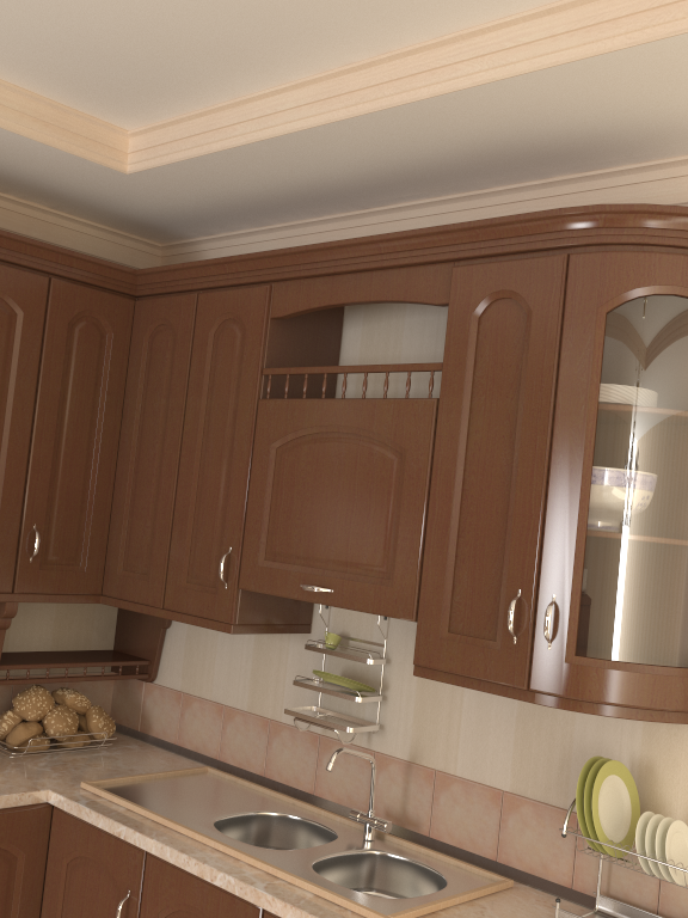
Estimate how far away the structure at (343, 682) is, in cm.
285.1
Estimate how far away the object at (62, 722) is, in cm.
321.1
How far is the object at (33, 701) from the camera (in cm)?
319.6
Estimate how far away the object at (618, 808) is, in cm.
219.9
